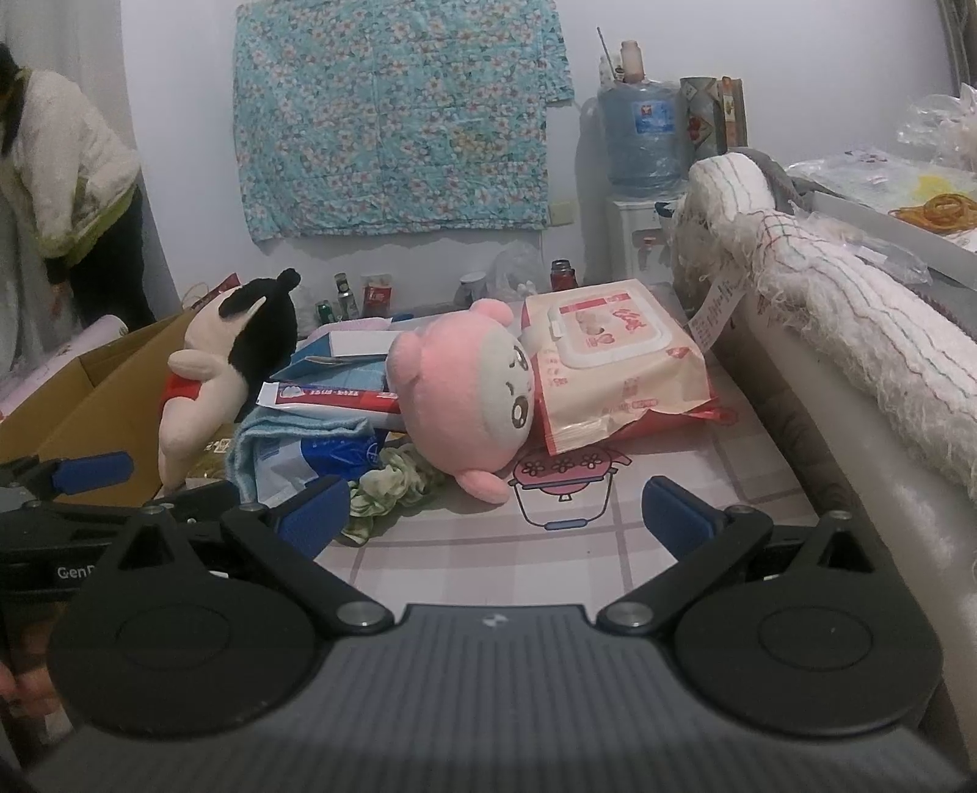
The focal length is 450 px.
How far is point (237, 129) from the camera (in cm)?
136.3
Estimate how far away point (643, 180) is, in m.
1.28
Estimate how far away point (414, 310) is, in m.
1.75
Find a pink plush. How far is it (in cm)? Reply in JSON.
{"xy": [459, 376], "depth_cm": 24.0}
